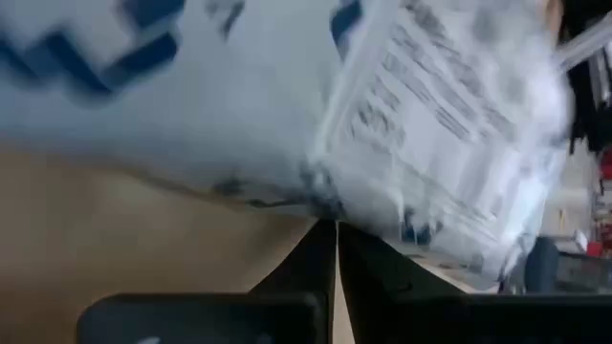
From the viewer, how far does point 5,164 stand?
66 mm

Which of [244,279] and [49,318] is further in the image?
[244,279]

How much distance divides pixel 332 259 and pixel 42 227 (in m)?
0.067

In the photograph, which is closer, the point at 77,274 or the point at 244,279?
the point at 77,274

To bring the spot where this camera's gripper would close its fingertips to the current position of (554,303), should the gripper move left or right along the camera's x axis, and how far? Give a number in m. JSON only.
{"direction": "right", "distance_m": 0.017}

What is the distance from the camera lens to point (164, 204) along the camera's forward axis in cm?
8.8

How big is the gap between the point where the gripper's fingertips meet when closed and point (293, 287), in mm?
52

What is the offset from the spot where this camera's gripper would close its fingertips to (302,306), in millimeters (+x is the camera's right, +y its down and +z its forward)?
(-11, -4, -75)

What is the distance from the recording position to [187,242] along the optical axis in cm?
9.2

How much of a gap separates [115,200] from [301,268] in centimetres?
5.2

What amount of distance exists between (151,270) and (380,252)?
62 mm

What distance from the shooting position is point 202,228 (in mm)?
95

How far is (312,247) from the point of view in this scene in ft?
0.256

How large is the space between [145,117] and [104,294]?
47mm

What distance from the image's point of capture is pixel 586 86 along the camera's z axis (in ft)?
1.576

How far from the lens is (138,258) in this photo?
83mm

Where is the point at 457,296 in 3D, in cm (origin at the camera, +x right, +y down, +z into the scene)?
(1.7, 1.4, 3.6)

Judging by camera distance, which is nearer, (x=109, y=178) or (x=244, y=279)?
(x=109, y=178)

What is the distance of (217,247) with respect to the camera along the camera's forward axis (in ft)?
0.321

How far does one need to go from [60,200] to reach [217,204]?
0.040 metres

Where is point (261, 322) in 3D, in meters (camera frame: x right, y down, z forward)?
(-0.005, 0.017, 0.035)

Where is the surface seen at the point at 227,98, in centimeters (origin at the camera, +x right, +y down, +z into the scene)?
(-2.1, -1.9, 7.8)

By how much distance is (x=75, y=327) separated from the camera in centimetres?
7.4

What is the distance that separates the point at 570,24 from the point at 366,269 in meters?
0.523
